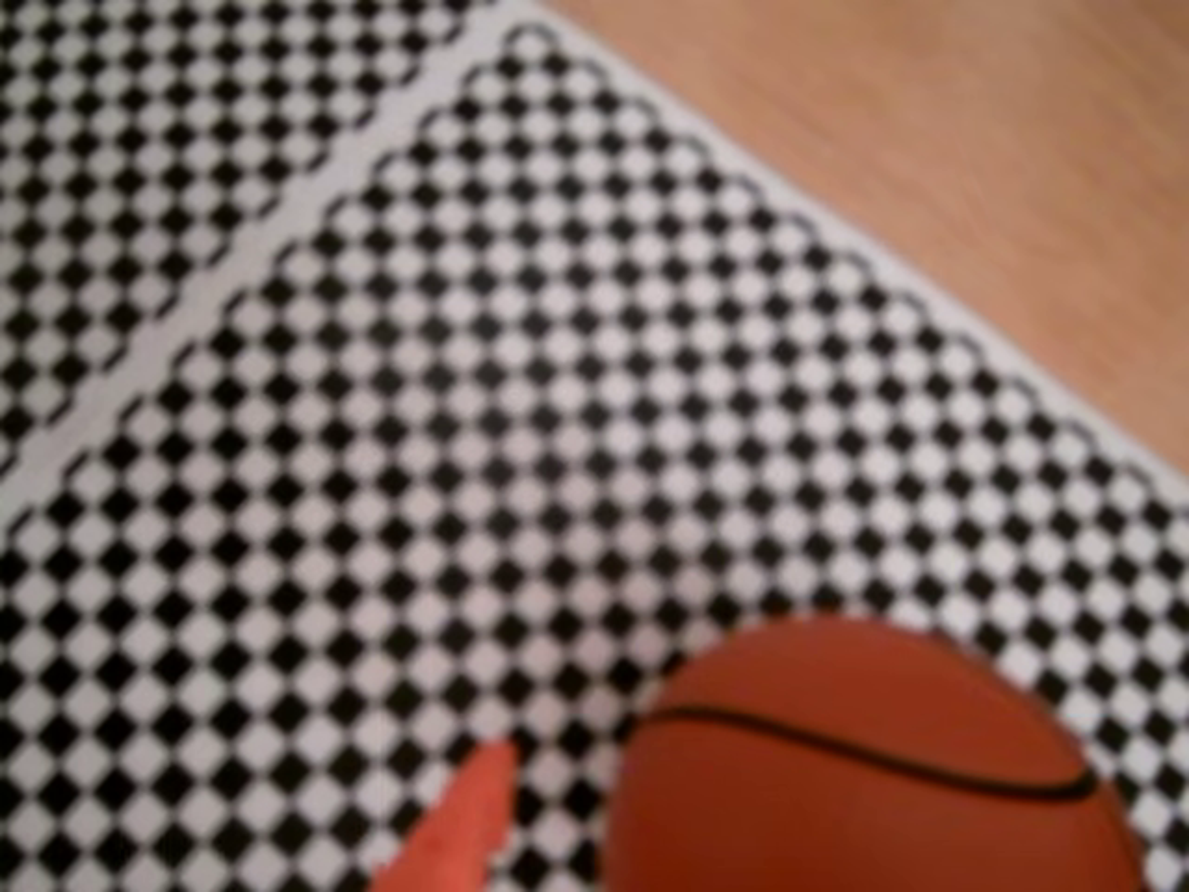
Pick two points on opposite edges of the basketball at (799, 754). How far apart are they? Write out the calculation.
True size ~ 4.8 cm
Edge pixels: (625, 754), (1084, 754)
Size in pixels = 1084 - 625 = 459 px
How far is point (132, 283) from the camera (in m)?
0.12
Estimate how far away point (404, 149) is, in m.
0.13
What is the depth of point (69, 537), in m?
0.11
